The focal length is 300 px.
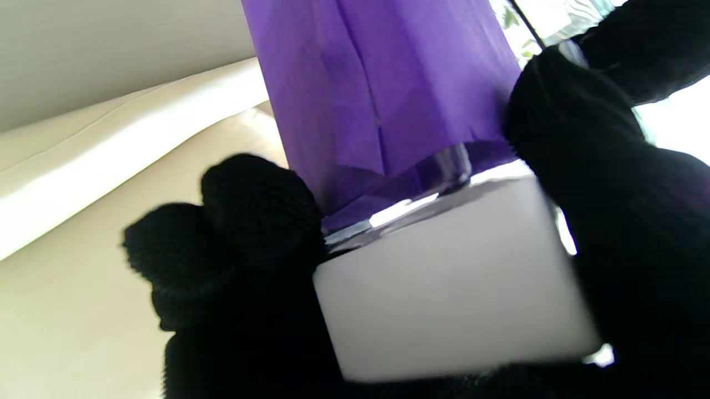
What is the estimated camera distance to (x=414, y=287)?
6.5 centimetres

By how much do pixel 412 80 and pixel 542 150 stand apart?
3.3 centimetres

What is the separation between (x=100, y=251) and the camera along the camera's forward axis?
11.93 inches

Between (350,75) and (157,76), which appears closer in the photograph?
(350,75)

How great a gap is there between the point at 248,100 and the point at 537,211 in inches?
16.49

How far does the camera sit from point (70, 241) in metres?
0.298

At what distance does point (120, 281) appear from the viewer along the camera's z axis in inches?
11.85

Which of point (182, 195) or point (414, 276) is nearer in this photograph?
point (414, 276)

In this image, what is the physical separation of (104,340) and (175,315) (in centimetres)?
31.3

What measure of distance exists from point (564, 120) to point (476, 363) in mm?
54

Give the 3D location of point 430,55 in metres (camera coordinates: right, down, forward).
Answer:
(0.017, -0.035, 0.074)

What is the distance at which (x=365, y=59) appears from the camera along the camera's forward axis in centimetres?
7.9

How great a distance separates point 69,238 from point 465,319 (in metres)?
0.394

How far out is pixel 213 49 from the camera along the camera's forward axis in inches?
14.96

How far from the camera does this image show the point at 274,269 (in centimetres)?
7.1

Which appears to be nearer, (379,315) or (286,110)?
(379,315)

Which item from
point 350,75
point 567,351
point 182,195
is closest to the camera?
point 567,351

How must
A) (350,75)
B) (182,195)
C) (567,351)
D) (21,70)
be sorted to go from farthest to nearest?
(182,195)
(21,70)
(350,75)
(567,351)

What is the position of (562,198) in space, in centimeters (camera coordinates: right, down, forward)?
(4.1, 0.0, 6.3)

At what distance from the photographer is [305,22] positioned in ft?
0.297

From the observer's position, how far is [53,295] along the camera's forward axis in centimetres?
28.2

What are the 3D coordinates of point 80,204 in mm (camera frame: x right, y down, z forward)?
(-289, 8, 306)

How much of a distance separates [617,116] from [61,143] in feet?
1.490
